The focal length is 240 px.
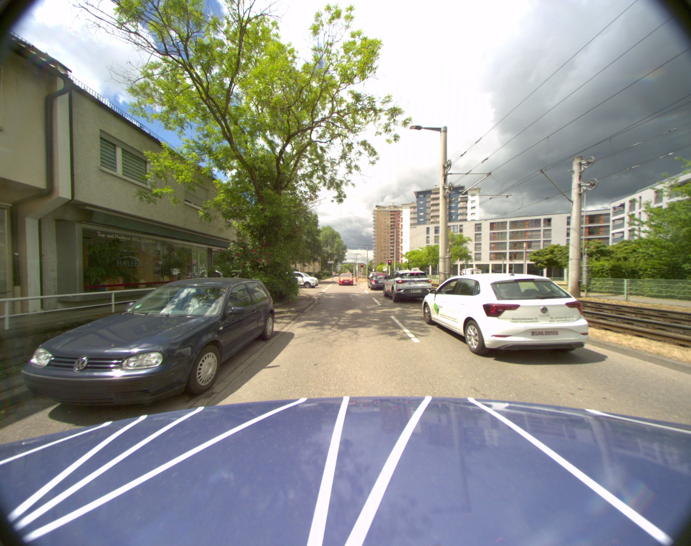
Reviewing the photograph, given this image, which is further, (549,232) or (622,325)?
(549,232)

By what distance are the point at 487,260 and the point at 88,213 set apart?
7712 cm

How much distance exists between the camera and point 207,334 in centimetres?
337

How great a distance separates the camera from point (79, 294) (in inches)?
279

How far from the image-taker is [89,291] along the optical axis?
7406 millimetres

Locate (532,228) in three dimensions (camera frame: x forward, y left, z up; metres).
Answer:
(63.34, -48.48, 12.35)

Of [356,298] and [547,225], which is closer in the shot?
[356,298]

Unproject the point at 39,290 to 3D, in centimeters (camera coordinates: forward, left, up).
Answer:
(659, 835, -40)

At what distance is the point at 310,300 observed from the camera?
45.5ft

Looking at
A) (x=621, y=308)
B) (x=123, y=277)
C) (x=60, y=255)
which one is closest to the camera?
(x=60, y=255)

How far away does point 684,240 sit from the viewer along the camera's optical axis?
11.6 m

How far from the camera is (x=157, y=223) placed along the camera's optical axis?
960 centimetres

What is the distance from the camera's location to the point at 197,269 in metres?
14.2

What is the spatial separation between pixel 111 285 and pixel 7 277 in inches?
105

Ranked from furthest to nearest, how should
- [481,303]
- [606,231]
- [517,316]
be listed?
[606,231] → [481,303] → [517,316]

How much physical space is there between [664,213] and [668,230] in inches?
42.0

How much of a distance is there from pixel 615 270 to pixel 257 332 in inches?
784

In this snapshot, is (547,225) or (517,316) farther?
(547,225)

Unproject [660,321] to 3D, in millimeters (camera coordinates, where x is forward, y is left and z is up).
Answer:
(7856, -10162, -1488)

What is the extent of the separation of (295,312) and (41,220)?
744 centimetres

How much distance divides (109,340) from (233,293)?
5.71 feet

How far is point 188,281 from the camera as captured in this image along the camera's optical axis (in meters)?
12.8

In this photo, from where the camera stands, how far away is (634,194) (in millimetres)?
45348
